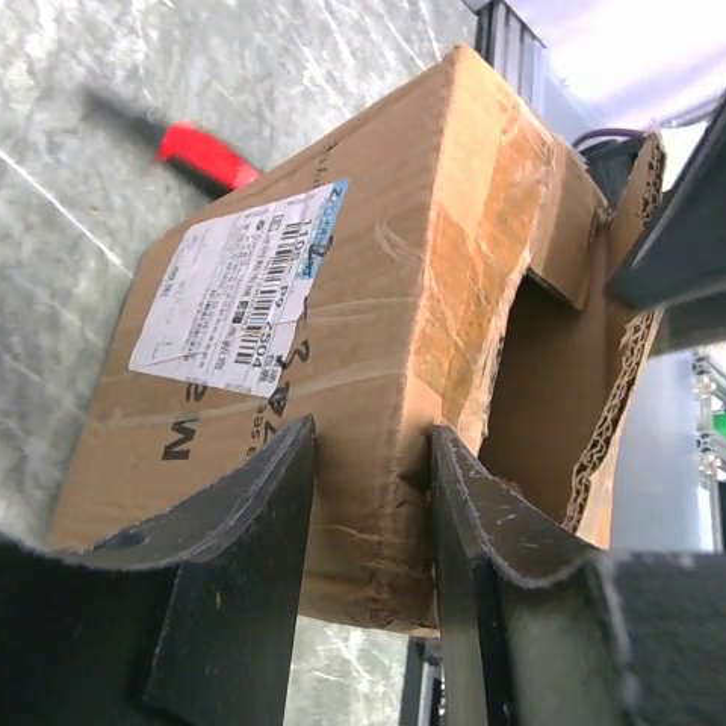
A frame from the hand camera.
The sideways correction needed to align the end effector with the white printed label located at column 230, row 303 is 2 inches left.
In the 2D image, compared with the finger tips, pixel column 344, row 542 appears lower.
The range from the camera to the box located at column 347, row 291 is 6 inches.
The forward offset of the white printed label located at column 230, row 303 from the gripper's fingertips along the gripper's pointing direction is 3 inches.
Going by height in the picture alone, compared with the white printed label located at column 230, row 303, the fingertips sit lower.
